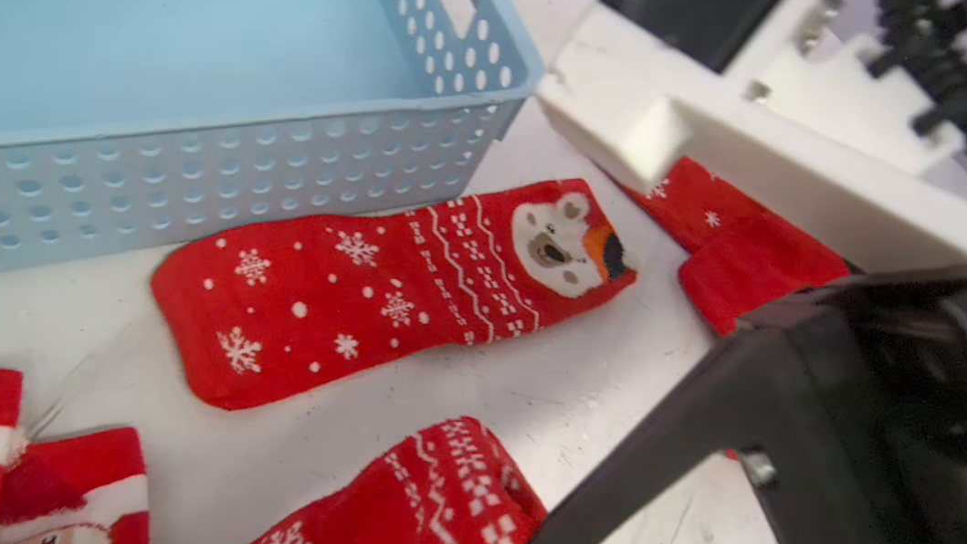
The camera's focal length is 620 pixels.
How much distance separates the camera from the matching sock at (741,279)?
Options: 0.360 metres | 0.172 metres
0.360 metres
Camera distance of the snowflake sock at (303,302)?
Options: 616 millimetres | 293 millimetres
293 millimetres
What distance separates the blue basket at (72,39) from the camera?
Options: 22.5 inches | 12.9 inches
12.9 inches
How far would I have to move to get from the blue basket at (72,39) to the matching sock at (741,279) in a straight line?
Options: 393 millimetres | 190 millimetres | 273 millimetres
393 millimetres
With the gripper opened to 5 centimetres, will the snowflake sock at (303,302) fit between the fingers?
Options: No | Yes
No
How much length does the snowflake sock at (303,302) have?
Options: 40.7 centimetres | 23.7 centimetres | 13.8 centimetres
23.7 centimetres
